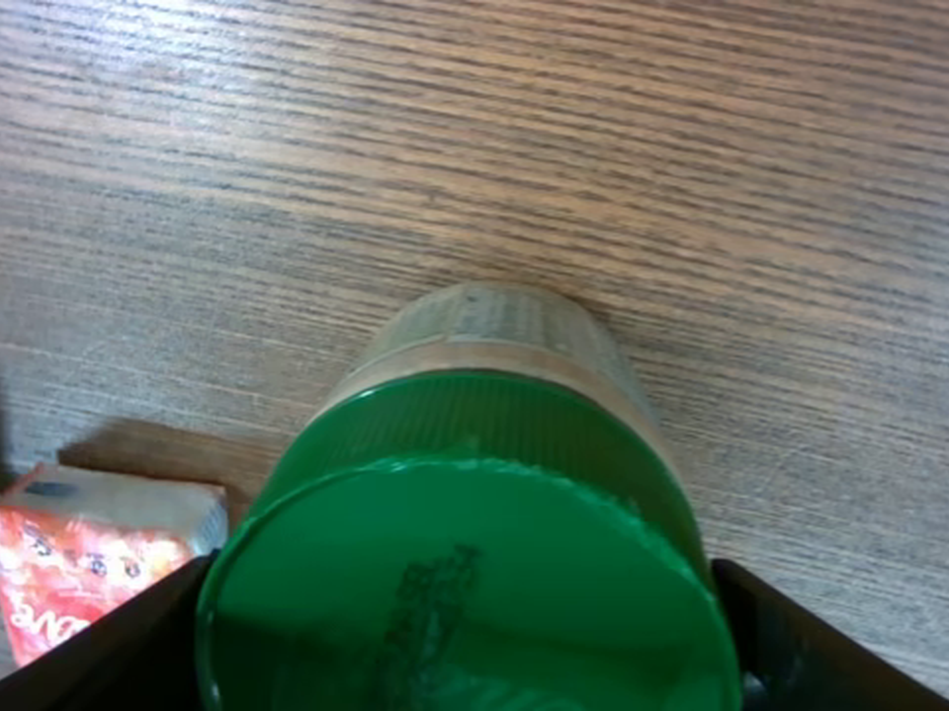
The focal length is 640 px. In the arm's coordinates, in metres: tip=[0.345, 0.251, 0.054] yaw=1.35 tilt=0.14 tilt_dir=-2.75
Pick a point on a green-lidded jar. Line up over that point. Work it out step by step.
Green-lidded jar: pixel (459, 571)
Where the gripper would land: (486, 416)
Error right in the picture ≈ 0.002 m
Error up in the picture ≈ 0.020 m (as if seen from straight overhead; perspective puts the point's pixel below the landing spot)
Picture right, in the arm's axes = (cos(yaw), sin(yaw)) = (cos(1.35), sin(1.35)) = (0.219, 0.976)
Picture up, in the arm's axes = (-sin(yaw), cos(yaw)) = (-0.976, 0.219)
Move = error right × picture right + error up × picture up = 0.002 × (0.219, 0.976) + 0.020 × (-0.976, 0.219) = (-0.019, 0.006) m
Target = tip + move = (0.345, 0.251) + (-0.019, 0.006) = (0.326, 0.257) m
Length of the move = √((-0.019)² + 0.006²) = 0.01992 m
Already lined up (within 0.02 m)? 0.01992 < 0.02, so yes
